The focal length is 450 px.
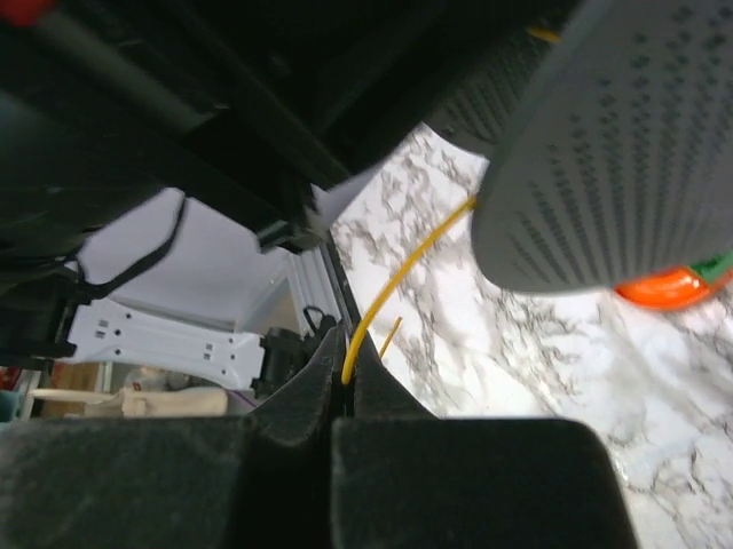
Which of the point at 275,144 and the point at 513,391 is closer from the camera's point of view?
the point at 275,144

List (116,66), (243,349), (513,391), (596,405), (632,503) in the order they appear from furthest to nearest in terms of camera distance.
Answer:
(243,349) → (513,391) → (596,405) → (632,503) → (116,66)

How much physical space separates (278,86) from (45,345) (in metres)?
0.388

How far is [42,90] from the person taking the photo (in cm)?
7.0

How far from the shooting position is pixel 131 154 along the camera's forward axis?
0.086 metres

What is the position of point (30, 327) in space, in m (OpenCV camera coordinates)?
(-0.279, 0.042, 0.366)

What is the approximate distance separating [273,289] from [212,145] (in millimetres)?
763

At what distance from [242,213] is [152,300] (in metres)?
0.799

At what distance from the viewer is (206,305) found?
0.869 metres

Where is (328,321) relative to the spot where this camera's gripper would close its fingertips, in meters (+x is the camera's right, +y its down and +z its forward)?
(-0.056, 0.047, 0.522)

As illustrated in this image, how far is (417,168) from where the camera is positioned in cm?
64.5

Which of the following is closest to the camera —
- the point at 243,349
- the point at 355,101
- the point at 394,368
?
the point at 355,101

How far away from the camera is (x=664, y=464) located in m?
0.333

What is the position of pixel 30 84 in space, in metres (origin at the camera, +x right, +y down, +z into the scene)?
(-0.052, -0.030, 0.068)

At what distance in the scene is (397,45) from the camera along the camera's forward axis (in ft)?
0.315

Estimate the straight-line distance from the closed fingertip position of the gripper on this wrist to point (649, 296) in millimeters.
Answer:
317

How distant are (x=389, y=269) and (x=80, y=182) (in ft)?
1.739

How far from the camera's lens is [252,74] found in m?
0.085

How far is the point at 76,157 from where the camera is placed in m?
0.093

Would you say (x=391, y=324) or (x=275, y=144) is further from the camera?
(x=391, y=324)

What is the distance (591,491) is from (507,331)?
1.482ft

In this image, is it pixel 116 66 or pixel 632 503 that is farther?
pixel 632 503

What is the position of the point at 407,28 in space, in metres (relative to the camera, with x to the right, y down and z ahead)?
(0.008, -0.052, 0.094)

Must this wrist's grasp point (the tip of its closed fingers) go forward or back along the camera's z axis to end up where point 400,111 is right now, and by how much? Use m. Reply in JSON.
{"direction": "back", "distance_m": 0.038}

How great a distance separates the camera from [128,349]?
0.424 meters

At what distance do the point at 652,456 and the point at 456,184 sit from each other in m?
0.365

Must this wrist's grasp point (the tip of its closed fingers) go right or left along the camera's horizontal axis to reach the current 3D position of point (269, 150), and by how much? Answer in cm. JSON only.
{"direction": "left", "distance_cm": 1.8}
